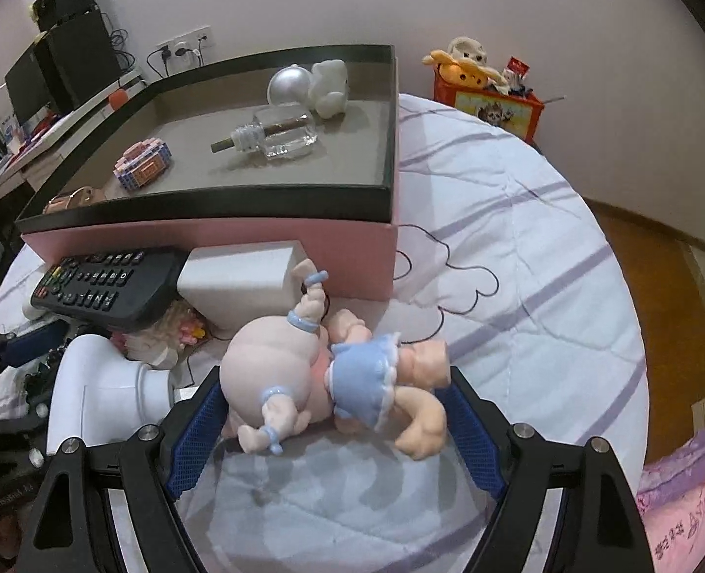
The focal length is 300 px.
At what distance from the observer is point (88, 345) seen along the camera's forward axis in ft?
0.270

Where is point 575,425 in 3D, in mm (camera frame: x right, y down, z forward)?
(96, 58, 92)

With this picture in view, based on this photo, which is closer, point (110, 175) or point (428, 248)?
point (428, 248)

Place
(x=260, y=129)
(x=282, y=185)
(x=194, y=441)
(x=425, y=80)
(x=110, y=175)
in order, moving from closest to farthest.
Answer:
(x=194, y=441) < (x=282, y=185) < (x=260, y=129) < (x=110, y=175) < (x=425, y=80)

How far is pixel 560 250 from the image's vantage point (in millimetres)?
142

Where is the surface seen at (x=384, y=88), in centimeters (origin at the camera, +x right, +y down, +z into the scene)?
(3.4, -18.8, 24.3)

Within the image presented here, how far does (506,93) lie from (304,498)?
1.045 metres

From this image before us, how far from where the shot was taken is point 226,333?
0.409 feet

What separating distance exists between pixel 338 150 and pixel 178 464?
20.0 centimetres

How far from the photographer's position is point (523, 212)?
0.159m

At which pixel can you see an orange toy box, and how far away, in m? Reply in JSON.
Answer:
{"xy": [491, 98], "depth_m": 0.681}

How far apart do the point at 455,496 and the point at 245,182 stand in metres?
0.205

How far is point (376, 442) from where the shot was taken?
0.324 ft

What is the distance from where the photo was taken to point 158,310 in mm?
98

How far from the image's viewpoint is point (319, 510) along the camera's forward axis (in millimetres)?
84

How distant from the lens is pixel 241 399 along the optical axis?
8.4 centimetres

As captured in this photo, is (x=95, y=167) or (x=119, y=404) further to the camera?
(x=95, y=167)

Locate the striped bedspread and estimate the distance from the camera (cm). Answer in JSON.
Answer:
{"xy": [510, 260], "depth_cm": 14.0}

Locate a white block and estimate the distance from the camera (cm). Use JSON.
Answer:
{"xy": [236, 275], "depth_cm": 10.0}

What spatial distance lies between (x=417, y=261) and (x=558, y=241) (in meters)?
0.091

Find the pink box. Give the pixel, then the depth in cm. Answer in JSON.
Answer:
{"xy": [260, 235], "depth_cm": 10.7}
